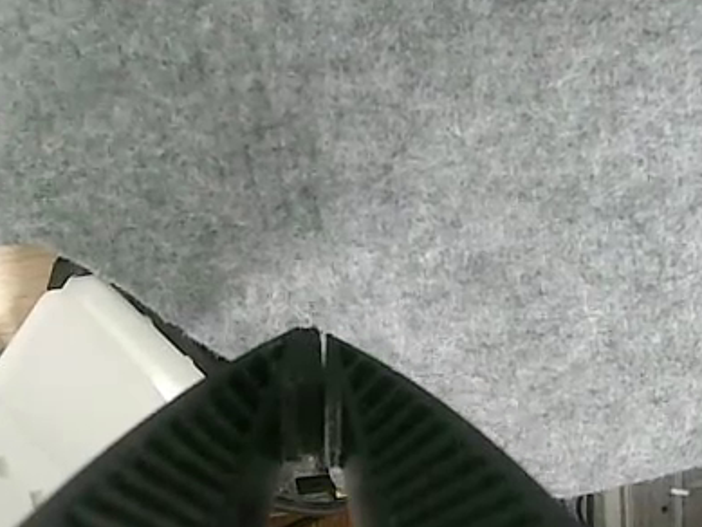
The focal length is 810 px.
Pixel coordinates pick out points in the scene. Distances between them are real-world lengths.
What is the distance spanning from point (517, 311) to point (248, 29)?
9.9 centimetres

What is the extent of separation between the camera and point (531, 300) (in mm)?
214

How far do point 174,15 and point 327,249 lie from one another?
2.67 inches

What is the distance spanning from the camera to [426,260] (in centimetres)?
20.9

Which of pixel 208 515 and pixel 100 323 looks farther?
pixel 100 323

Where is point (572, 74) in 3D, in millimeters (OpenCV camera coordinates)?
(52, -44, 188)

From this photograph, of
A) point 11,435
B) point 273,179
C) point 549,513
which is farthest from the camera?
point 273,179

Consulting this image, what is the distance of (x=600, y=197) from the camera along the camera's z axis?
0.662 ft

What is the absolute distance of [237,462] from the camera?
3.99 inches

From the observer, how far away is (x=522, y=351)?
0.724 ft

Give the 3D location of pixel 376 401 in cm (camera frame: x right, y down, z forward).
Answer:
(0.4, 1.9, 11.7)

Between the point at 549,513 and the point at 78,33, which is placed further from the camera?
the point at 78,33

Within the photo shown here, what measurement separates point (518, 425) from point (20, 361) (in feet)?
0.431

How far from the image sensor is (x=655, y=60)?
18.7 centimetres

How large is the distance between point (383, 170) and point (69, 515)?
12.5cm

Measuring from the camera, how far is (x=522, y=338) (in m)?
0.219

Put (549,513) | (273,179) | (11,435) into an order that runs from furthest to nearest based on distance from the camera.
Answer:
(273,179), (11,435), (549,513)

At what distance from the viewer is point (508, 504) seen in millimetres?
93

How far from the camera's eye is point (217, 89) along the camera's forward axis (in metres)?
0.190

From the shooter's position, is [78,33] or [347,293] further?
[347,293]

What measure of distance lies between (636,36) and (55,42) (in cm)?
13.3

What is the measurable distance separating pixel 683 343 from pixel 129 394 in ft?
0.475

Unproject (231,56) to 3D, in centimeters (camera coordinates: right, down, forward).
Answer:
(-2.8, -4.8, 18.7)
